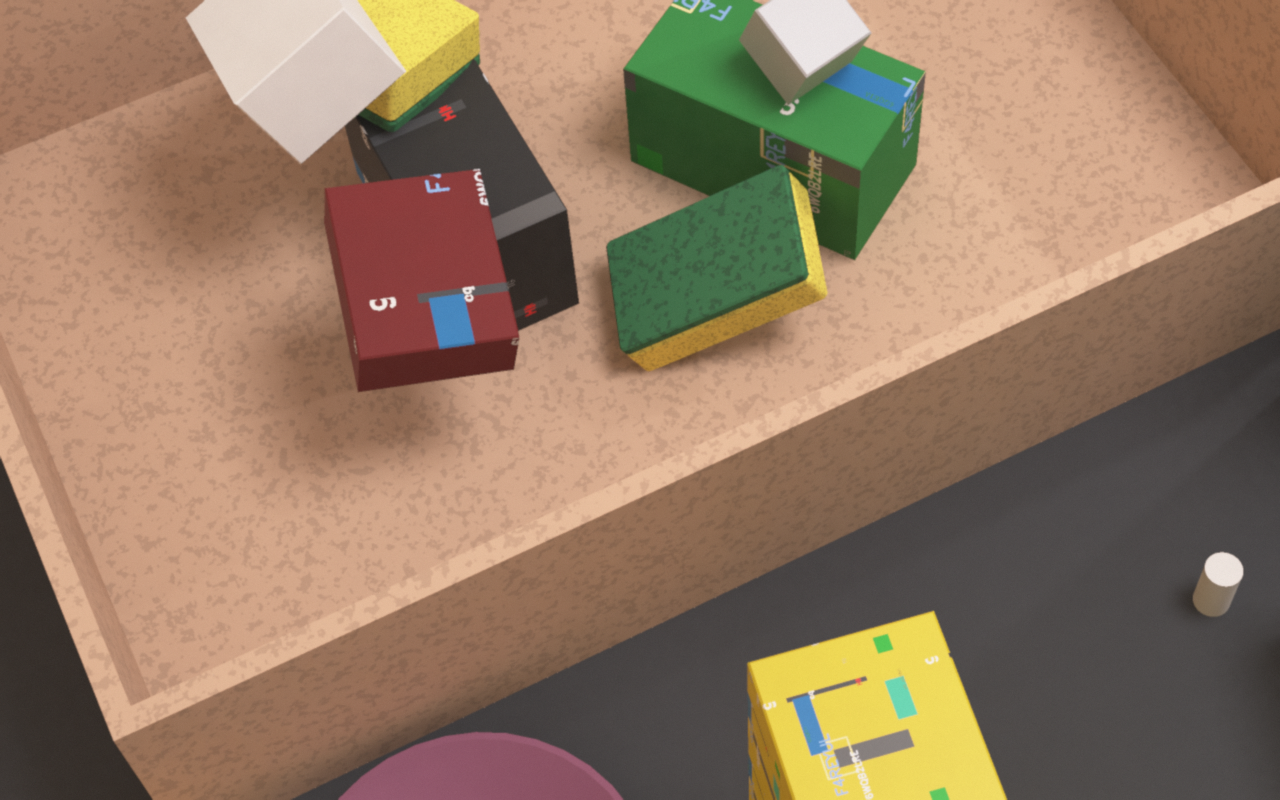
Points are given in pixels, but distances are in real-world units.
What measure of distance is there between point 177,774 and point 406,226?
0.817 feet

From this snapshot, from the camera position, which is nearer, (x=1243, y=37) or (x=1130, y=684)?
(x=1130, y=684)

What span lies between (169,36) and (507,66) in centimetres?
17.1

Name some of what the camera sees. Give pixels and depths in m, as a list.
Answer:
- block [803, 42]: 0.974 m

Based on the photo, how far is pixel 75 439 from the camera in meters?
1.019

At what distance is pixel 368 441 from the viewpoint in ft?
3.317

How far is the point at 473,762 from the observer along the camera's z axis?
2.992 feet

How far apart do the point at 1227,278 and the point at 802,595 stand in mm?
232

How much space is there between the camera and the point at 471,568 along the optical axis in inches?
33.21

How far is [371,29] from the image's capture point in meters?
0.964

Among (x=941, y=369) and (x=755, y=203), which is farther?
(x=755, y=203)

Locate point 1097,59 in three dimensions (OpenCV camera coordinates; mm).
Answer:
(233, -173, 1106)

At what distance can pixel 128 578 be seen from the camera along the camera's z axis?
3.216 feet

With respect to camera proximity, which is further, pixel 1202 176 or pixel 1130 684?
pixel 1202 176

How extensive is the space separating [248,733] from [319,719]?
0.104ft

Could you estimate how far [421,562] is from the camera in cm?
97.7

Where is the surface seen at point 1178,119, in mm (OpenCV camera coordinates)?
(268, -140, 1084)

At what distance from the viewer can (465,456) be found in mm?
1005
